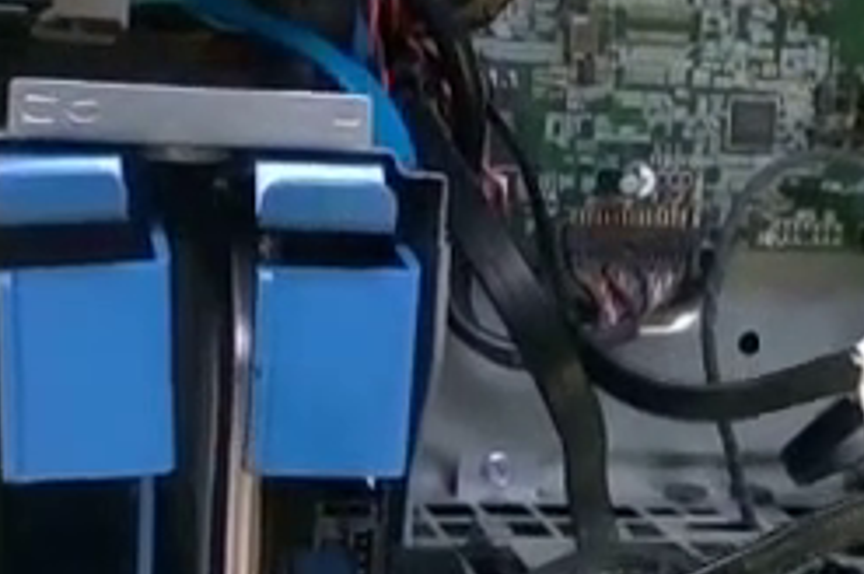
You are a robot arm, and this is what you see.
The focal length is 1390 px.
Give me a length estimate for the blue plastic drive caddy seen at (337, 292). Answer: 1.5 inches
